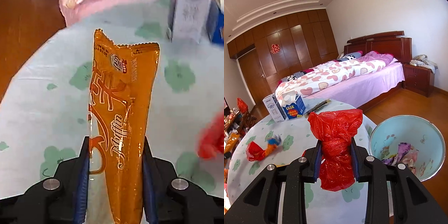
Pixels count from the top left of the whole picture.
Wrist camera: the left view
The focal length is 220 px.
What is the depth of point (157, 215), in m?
0.067
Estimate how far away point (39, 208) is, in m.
0.064
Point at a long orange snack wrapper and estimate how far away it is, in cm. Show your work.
Position in the image: (120, 126)
Edge pixels: (89, 140), (143, 144)
Span in the image = √((143 − 89)² + (144 − 140)²) = 54 px
True span ≈ 2.7 cm
Distance from the camera = focal length × true span / span in the image = 220 × 2.7 / 54 = 11.0 cm
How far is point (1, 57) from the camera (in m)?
1.393
